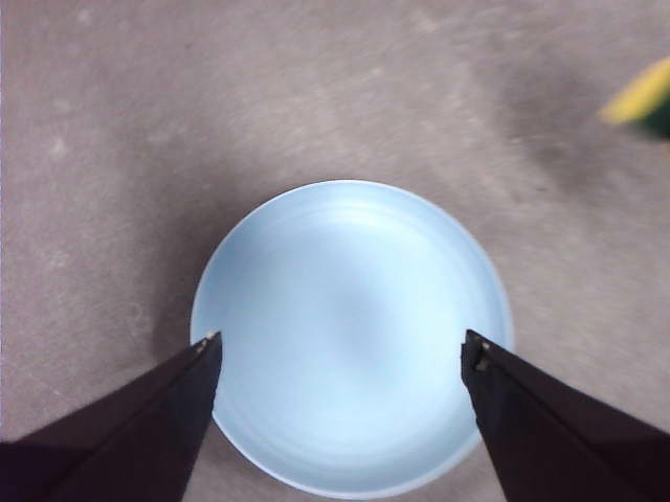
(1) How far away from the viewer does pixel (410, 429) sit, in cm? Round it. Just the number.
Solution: 29
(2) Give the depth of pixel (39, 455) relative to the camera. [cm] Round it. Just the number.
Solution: 6
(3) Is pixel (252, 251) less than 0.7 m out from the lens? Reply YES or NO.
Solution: YES
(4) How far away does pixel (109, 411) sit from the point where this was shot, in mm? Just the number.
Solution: 88
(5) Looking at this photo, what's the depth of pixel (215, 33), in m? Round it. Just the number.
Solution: 0.41
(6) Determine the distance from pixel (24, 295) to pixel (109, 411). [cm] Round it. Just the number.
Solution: 27
